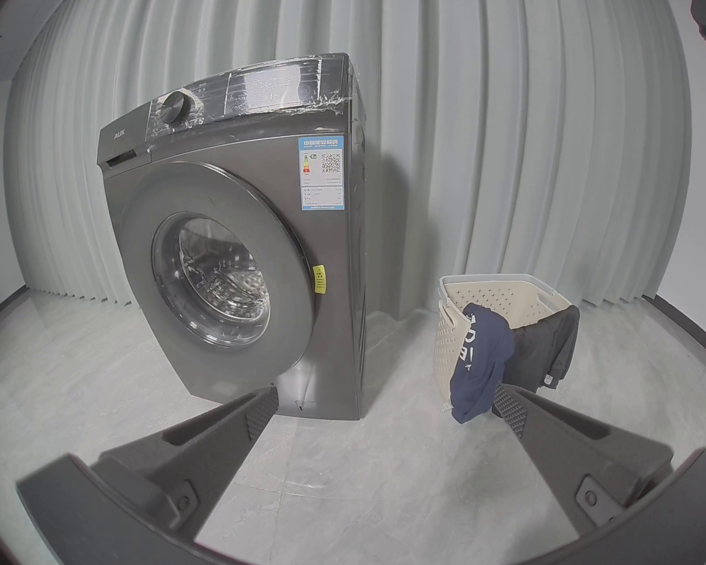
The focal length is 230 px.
- Tell me how far it is between the round door located at (212,281) and pixel (445,478). I need it in millimetres. Tell me briefly.
- About 776 millimeters apart.
- Is pixel (580,285) further away from the camera than pixel (445,478)?
- yes
- Find the depth of the round door located at (212,281). I need it in millimetres. Tell me briefly.
- Close to 550 millimeters.
- Relative to the camera, is pixel (288,205) farther off than pixel (229,297)?
- no
- Please compare pixel (567,310) and pixel (496,101) and say which is nearer to the camera. Tell me briefly.
- Pixel (567,310), I think.
